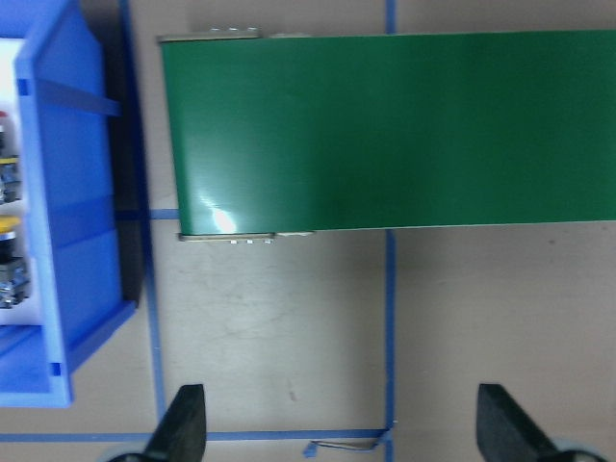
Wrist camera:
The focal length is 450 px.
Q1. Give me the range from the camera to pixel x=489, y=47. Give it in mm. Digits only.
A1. 344

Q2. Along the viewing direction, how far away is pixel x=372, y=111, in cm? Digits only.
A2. 35.2

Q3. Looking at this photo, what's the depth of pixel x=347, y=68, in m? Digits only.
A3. 0.346

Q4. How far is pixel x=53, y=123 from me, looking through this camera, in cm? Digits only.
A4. 31.1

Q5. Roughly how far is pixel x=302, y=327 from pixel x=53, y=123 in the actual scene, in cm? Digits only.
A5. 28.3

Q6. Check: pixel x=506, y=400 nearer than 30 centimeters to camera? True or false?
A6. True.

